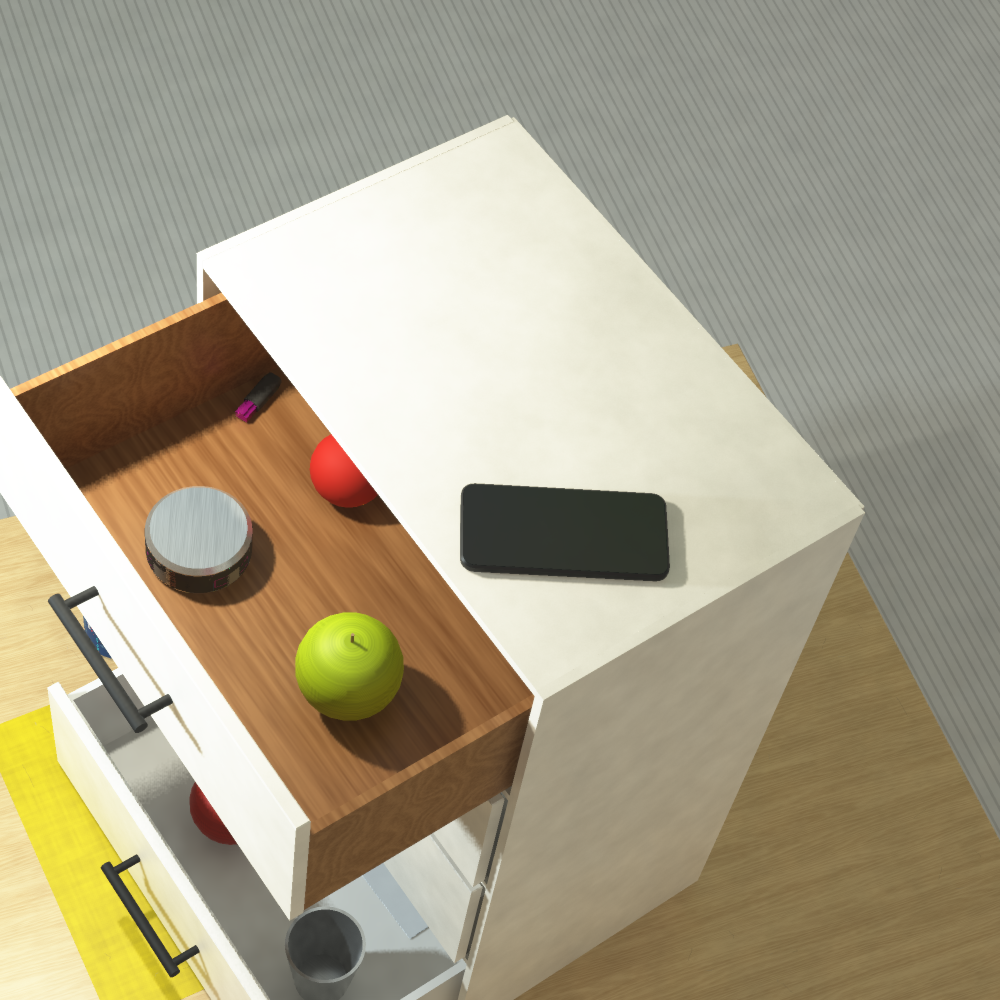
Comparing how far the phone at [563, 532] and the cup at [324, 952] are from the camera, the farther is the cup.
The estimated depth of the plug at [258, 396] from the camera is 1.80 m.
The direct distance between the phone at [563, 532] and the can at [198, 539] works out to 0.31 m.
